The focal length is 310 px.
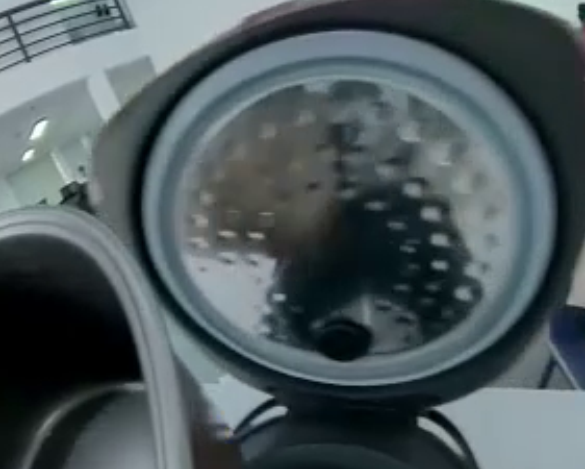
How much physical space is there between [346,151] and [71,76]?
4.823 meters

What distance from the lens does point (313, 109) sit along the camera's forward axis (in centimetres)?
15.5

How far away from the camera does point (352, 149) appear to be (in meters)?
0.165

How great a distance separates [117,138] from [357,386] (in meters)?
0.233

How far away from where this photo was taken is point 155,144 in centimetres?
16.1

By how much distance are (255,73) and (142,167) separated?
0.260 ft

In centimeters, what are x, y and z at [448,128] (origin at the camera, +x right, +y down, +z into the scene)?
(7.1, -5.1, 14.5)

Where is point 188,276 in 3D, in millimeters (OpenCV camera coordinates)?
(-74, 27, 215)

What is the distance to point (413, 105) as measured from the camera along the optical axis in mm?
144

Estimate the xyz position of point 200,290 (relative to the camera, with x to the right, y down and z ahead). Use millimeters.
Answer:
(-67, 39, 221)

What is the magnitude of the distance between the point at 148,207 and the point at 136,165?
0.090 feet

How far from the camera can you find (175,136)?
159 millimetres

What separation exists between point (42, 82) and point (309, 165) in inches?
185.74

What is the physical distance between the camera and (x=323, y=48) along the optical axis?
0.133 meters

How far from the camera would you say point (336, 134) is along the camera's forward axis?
0.531 feet

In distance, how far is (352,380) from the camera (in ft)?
0.743

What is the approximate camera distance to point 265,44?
0.436ft
